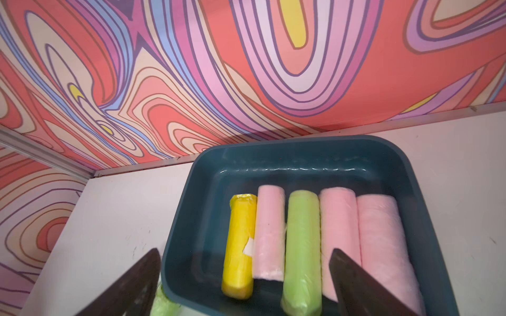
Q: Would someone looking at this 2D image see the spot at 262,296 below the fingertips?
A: yes
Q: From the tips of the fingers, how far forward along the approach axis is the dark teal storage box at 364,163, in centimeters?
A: 20.4
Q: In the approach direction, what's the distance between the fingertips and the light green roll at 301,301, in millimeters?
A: 62
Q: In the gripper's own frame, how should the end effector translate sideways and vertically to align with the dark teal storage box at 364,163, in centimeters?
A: right by 20.2 / down by 5.5
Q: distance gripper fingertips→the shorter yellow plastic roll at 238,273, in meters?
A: 0.207
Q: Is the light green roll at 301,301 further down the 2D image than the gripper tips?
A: yes
